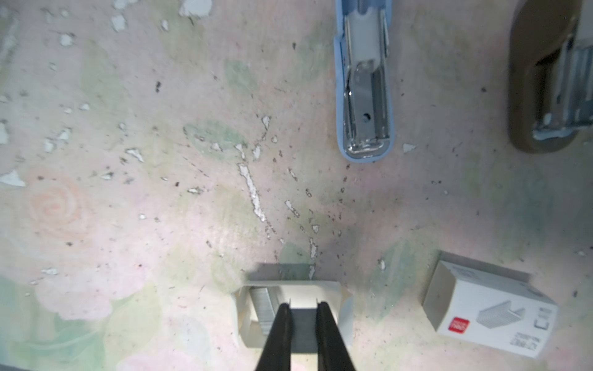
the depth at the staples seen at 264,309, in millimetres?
approximately 124 mm

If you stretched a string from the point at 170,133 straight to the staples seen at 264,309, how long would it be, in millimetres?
approximately 108 mm

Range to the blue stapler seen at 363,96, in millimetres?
approximately 95 mm

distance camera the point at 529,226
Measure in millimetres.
approximately 115 mm

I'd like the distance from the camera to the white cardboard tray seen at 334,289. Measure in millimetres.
approximately 117 mm

